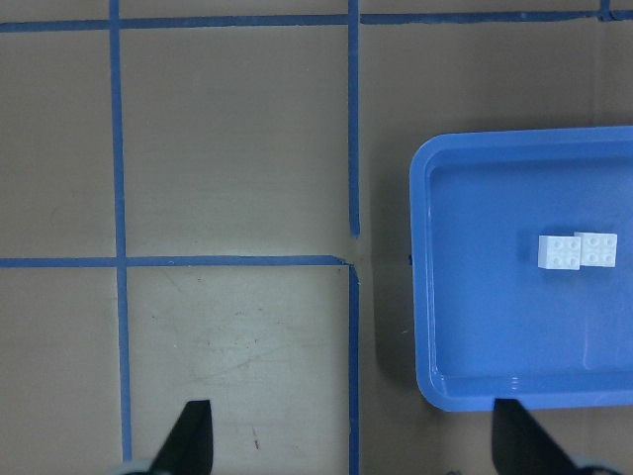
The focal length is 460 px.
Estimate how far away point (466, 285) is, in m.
0.467
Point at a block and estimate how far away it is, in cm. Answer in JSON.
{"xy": [559, 251], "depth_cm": 44.2}
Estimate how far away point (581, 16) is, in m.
0.450
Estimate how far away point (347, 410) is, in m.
0.480
